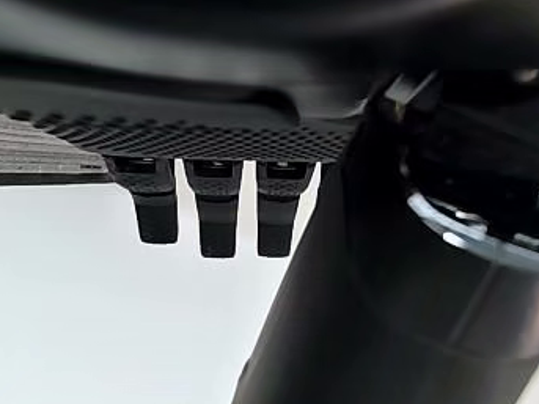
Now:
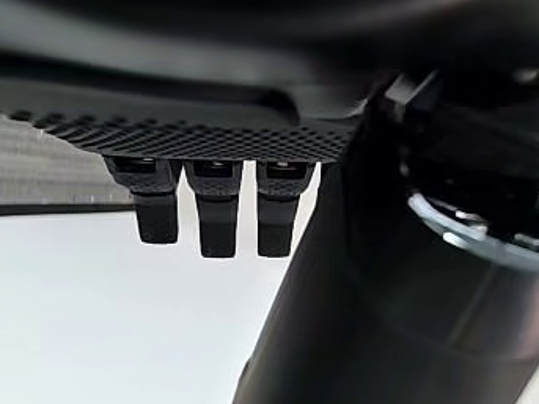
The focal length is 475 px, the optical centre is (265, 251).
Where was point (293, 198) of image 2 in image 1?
on the gripper
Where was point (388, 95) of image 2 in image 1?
on the gripper
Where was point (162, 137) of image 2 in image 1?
on the gripper
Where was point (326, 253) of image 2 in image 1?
on the gripper
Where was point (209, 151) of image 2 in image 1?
on the gripper
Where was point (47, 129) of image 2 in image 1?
on the gripper
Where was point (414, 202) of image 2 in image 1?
on the gripper
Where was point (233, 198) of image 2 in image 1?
on the gripper
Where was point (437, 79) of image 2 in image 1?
on the gripper
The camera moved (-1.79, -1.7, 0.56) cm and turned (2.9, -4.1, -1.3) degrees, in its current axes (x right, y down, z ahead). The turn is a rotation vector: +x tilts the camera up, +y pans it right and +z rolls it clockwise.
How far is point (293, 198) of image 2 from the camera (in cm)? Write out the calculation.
In image 1: it moves with the camera, so can't triangulate
Depth ≈ 17.4 cm
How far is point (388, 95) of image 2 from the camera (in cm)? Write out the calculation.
In image 1: it moves with the camera, so can't triangulate
Depth ≈ 6.8 cm
